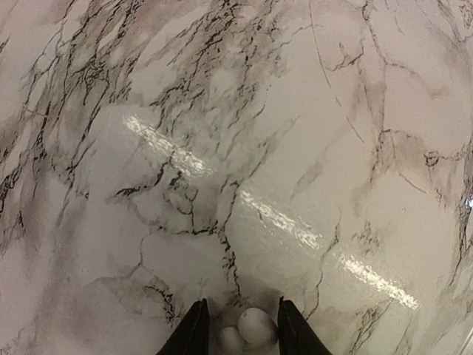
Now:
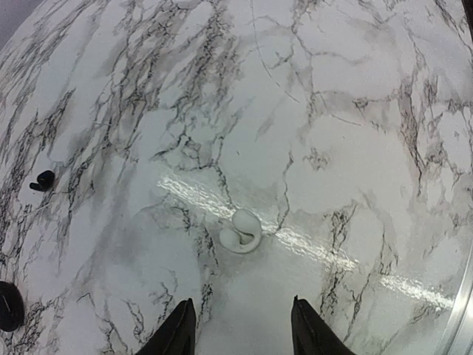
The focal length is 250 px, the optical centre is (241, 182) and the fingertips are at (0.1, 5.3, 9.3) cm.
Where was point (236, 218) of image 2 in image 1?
[244, 318]
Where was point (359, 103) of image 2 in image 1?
[430, 158]
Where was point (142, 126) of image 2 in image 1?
[96, 132]
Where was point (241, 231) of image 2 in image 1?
[247, 337]
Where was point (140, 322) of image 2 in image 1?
out of view
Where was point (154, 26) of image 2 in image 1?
out of view
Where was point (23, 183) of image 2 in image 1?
out of view
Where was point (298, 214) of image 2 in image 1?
[327, 313]
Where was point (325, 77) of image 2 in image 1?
[400, 106]
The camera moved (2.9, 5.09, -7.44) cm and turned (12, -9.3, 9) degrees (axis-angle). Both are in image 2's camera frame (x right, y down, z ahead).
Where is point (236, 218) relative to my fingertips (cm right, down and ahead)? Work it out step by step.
Match in image 1: (244, 318)
Lens distortion: large, but it has little effect on this depth
With the camera's turn undone = (244, 318) rotated by (-12, 9.3, -9) degrees = (319, 394)
Shift in y = 394 − 218 = 176 px
Pixels from centre = 394 − 182 = 212 px
Depth = (focal length × move down − pixels from centre × move ahead) / shift = (250 × 5.09 − 212 × (-7.44)) / 176 = (1272.5 − (-1577.28)) / 176 = 2849.78 / 176 = 16.2 cm
Right of the camera = (x − centre x) × depth / focal length = (236 − 241) × 16.2 / 250 = -0.3 cm
Down from the camera = (y − centre y) × depth / focal length = (218 − 182) × 16.2 / 250 = 2.3 cm
Offset = (right, down, depth) − fingertips = (-0.3, 2.3, 16.2) − (0.1, 5.3, 9.3) = (-0.4, -3.0, 6.9) cm
Between the fingers? no
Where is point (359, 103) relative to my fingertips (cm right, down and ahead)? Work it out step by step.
Match in image 1: (430, 158)
Lens distortion: too large to triangulate
Depth by eye ≈ 16.8 cm
Right of the camera ≈ 9.0 cm
Down from the camera ≈ -6.0 cm
Offset = (right, down, depth) − fingertips = (9.0, -6.0, 16.8) − (0.1, 5.3, 9.3) = (8.9, -11.3, 7.5) cm
Between the fingers? no
